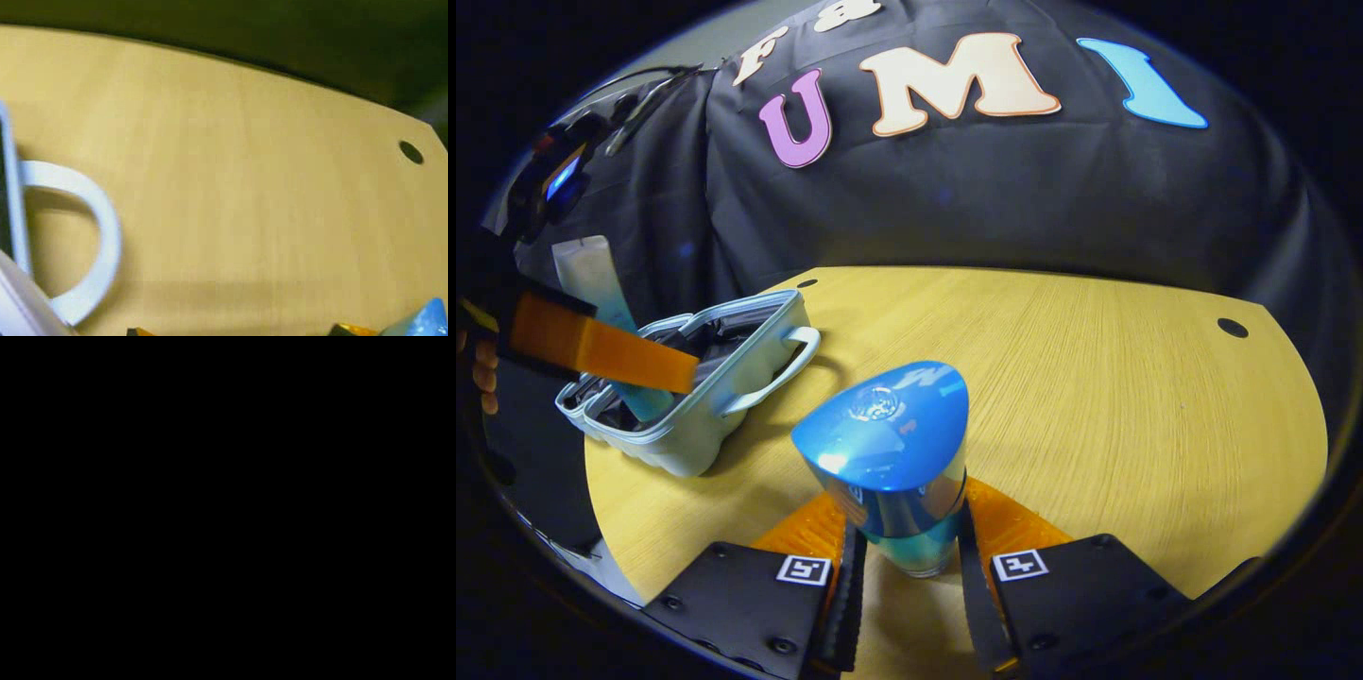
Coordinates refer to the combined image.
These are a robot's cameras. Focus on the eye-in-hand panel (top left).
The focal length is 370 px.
Query: Distance from camera to the spot at (370, 160) minus distance to the spot at (75, 229): what is it?
(1) 11.2 centimetres
(2) 22.4 centimetres
(3) 89.3 centimetres
(4) 44.7 centimetres
Result: 2
Query: What's the distance to the spot at (295, 171) from the camera position?
(1) 42.5 centimetres
(2) 20.2 centimetres
Result: 1
Query: Estimate the distance from the camera to the wooden table at (247, 204).
(1) 36.4 centimetres
(2) 61.8 centimetres
Result: 1
